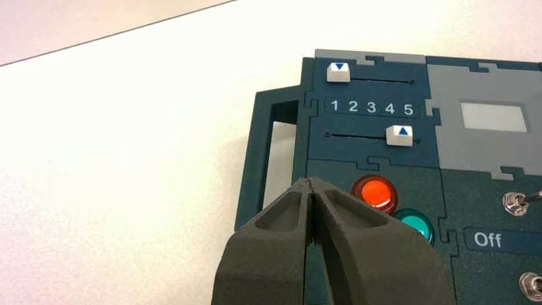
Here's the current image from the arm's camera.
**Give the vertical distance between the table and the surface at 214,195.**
0.0 cm

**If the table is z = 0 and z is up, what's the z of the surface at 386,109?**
8.4 cm

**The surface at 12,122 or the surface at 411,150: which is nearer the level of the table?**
the surface at 12,122

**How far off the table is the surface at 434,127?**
8.4 cm

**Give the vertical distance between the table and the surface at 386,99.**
8.4 cm

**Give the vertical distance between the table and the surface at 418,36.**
2.9 cm

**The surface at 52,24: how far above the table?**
3.9 cm

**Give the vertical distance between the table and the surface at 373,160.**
8.6 cm

